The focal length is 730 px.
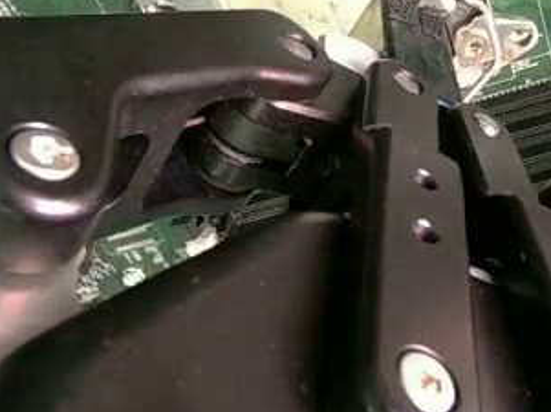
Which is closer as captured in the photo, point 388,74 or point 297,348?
point 297,348

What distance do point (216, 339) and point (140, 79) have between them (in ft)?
0.123

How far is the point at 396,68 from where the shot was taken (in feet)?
0.420

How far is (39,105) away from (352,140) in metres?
0.049

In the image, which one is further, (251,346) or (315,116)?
(315,116)

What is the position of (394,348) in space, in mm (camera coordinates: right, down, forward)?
(11, 13, 69)

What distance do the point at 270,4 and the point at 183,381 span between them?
0.132 meters

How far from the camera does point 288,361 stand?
0.072 metres

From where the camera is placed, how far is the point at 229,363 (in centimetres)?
6.9

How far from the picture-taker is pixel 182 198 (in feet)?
0.369

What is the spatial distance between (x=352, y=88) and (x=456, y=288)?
2.31 inches

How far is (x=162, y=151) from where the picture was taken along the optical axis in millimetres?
104

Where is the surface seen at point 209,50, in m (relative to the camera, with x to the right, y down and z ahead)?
(-0.009, -0.022, 0.105)

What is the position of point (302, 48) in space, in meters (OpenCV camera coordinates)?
(0.005, -0.026, 0.120)

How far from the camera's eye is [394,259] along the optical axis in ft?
0.262

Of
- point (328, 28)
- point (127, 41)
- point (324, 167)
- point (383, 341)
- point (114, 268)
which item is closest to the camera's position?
point (383, 341)

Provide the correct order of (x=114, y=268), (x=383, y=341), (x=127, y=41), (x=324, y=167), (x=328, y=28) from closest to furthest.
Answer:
(x=383, y=341), (x=127, y=41), (x=324, y=167), (x=328, y=28), (x=114, y=268)

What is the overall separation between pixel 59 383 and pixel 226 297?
0.064 ft

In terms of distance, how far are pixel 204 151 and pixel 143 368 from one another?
5.6 cm

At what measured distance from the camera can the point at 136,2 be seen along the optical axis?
0.632ft

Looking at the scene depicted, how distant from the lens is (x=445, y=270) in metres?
0.083

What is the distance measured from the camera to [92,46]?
92 mm

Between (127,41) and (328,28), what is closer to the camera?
(127,41)
